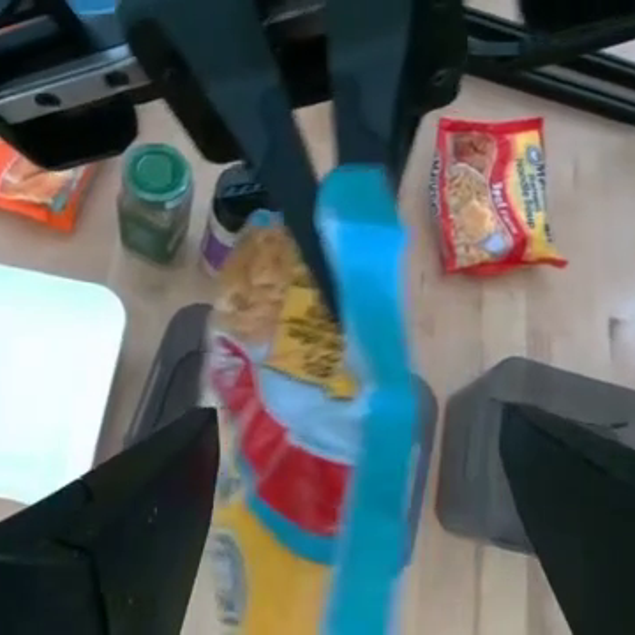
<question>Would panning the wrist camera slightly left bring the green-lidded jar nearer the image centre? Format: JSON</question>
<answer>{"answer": "yes"}</answer>
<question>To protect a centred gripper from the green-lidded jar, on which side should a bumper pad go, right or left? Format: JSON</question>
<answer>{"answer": "left"}</answer>
